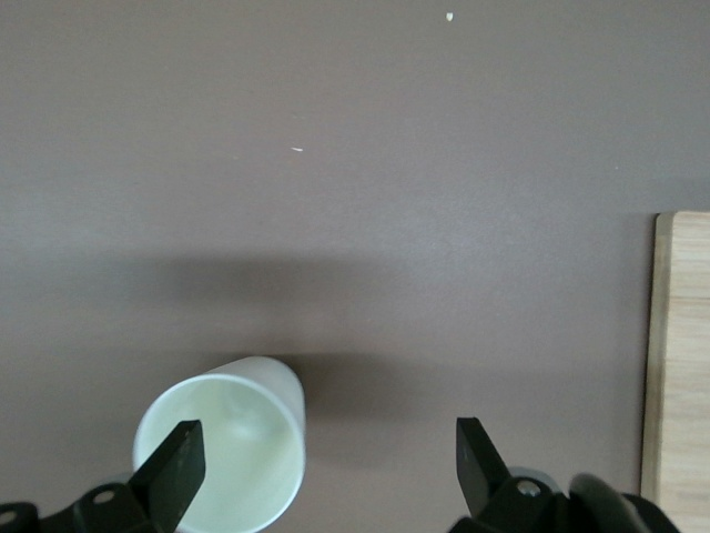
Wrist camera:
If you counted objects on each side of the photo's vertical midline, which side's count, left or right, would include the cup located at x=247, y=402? left
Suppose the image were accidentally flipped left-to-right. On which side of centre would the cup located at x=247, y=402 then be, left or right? right
